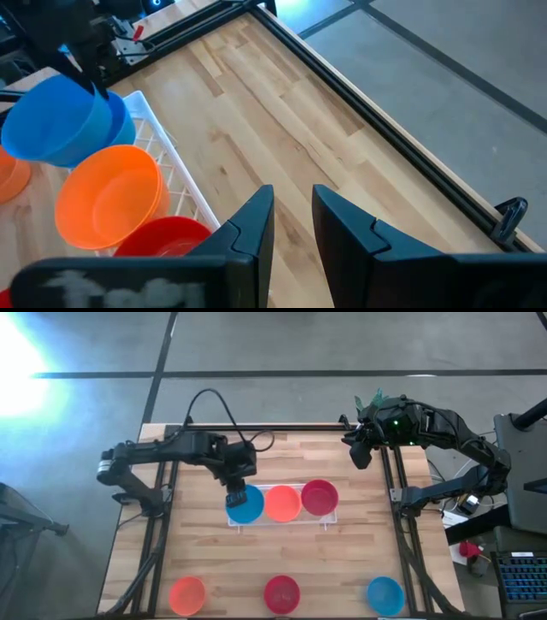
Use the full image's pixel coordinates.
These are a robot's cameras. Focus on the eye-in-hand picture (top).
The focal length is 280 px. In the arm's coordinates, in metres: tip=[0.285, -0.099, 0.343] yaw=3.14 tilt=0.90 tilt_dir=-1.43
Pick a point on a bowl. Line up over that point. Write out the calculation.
Bowl: at (51, 128)
Going straight down, the gripper lands at: (321, 283)
Error right in the image ~ -0.333 m
Error up in the image ~ 0.170 m
Image right, in the arm's axes = (cos(yaw), sin(yaw)) = (cos(3.14), sin(3.14)) = (-1.000, 0.002)
Image up, in the arm's axes = (-sin(yaw), cos(yaw)) = (-0.002, -1.000)
Move = error right * image right + error up * image up = -0.333 * (-1.000, 0.002) + 0.170 * (-0.002, -1.000) = (0.333, -0.171) m
Goal = tip + move = (0.285, -0.099) + (0.333, -0.171) = (0.618, -0.270) m
Length of the move = sqrt(0.333**2 + (-0.171)**2) = 0.374 m
Lined up before the move (within 0.02 m)? 0.374 >= 0.02, so no
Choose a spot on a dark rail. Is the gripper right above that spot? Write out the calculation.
Dark rail: at (396, 141)
Going straight down, the gripper lands at: (321, 283)
Error right in the image ~ 0.150 m
Error up in the image ~ 0.222 m
Image right, in the arm's axes = (cos(yaw), sin(yaw)) = (cos(3.14), sin(3.14)) = (-1.000, 0.002)
Image up, in the arm's axes = (-sin(yaw), cos(yaw)) = (-0.002, -1.000)
Move = error right * image right + error up * image up = 0.150 * (-1.000, 0.002) + 0.222 * (-0.002, -1.000) = (-0.150, -0.222) m
Goal = tip + move = (0.285, -0.099) + (-0.150, -0.222) = (0.135, -0.321) m
Length of the move = sqrt((-0.150)**2 + (-0.222)**2) = 0.268 m
Lined up (within 0.02 m)? 0.268 >= 0.02, so no
